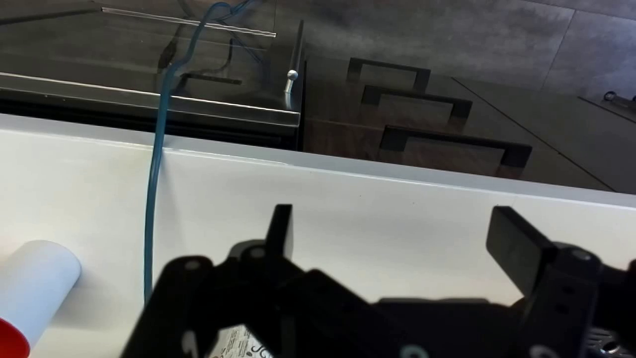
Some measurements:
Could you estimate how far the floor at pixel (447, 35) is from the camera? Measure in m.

The camera is 1.819 metres from the floor at pixel (447, 35).

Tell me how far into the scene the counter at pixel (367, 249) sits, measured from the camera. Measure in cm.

42.1 centimetres from the camera.

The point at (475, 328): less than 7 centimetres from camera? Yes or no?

No

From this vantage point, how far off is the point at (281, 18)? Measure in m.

The camera is 1.785 metres from the point at (281, 18).

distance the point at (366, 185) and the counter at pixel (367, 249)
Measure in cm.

approx 8.3 centimetres

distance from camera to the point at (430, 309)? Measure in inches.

It's about 3.8 inches away.

